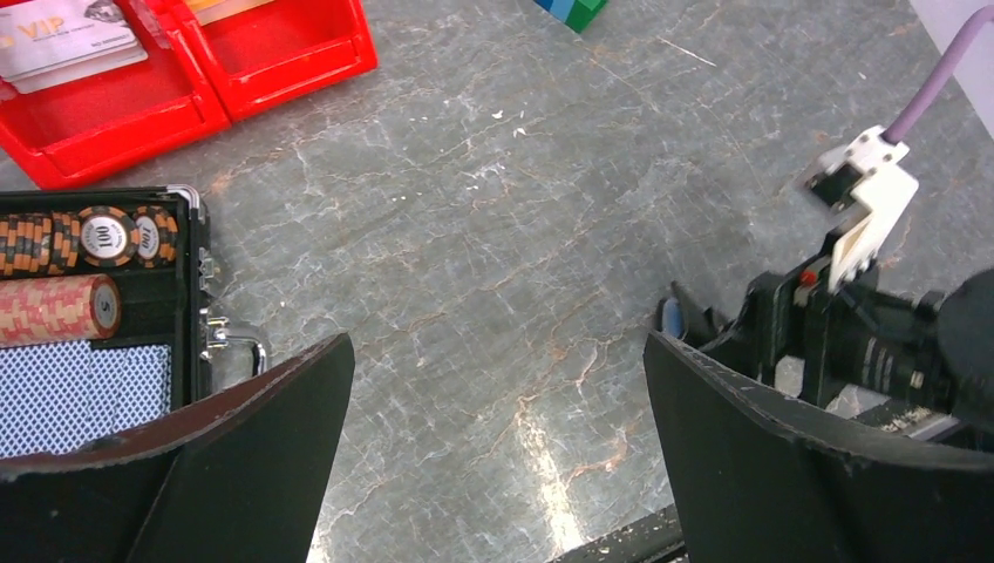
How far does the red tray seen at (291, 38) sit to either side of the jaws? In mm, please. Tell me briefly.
Roughly 174 millimetres left.

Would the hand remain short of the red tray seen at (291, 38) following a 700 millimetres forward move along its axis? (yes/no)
no

